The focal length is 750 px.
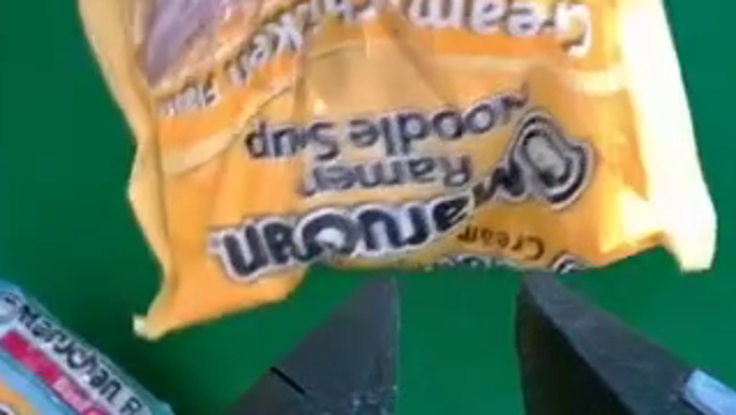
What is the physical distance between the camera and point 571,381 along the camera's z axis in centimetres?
8.1

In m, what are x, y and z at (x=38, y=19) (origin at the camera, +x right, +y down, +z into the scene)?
(-0.106, -0.061, 0.244)

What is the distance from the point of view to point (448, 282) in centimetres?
19.0

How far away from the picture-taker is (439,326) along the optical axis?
0.629ft

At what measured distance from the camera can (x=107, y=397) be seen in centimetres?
20.9

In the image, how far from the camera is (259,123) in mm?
157

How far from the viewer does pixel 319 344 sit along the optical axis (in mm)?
82

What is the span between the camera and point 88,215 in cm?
24.0

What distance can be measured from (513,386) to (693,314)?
0.046 meters

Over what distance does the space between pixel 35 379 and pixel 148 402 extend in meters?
0.031

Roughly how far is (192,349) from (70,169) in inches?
2.79

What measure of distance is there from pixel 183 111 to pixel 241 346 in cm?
8.3

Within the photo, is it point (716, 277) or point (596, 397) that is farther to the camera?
point (716, 277)

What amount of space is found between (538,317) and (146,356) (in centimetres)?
17.1

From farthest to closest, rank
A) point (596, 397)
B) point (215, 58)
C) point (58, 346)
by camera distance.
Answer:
1. point (58, 346)
2. point (215, 58)
3. point (596, 397)

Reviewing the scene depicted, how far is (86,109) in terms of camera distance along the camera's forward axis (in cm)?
23.8

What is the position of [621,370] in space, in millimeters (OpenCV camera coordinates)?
(25, 16, 74)

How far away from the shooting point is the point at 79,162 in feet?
0.790

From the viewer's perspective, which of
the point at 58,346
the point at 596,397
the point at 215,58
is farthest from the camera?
the point at 58,346

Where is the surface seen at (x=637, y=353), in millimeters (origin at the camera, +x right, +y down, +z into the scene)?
(28, 15, 78)

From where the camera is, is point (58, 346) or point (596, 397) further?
point (58, 346)

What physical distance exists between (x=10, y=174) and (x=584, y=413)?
0.229 m
